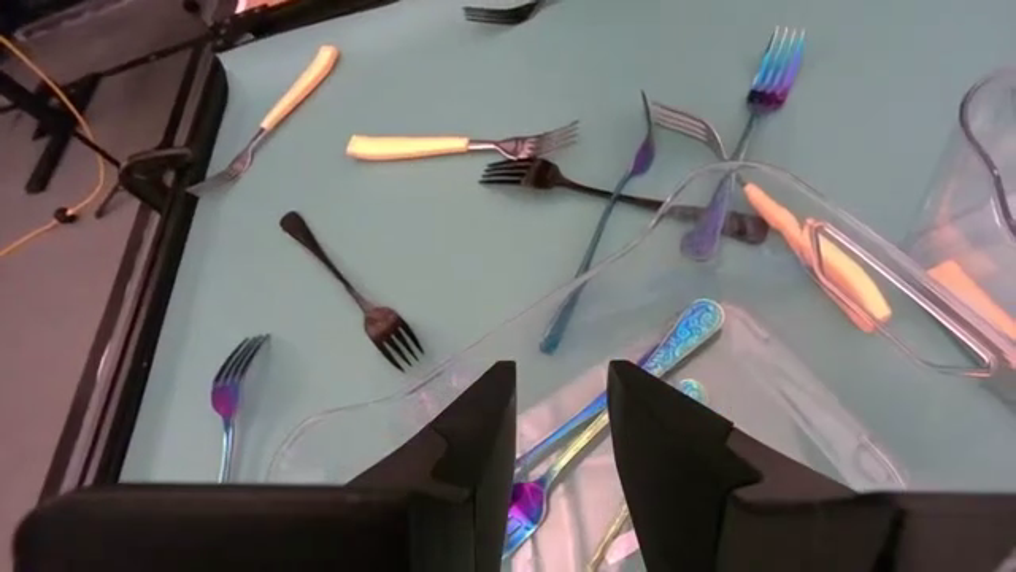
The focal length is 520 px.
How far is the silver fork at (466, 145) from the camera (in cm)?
43.8
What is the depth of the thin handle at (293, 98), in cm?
52.5
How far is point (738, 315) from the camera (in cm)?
29.2
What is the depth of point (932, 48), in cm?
34.3
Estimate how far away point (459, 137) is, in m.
0.412
